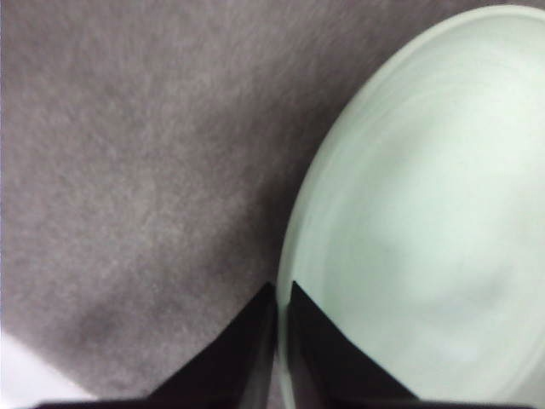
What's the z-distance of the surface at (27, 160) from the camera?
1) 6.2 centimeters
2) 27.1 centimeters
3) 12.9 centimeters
3
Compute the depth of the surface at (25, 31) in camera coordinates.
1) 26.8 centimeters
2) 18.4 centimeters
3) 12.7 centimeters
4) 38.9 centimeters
3
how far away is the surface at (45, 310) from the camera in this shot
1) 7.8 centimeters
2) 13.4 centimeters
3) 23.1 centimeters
2
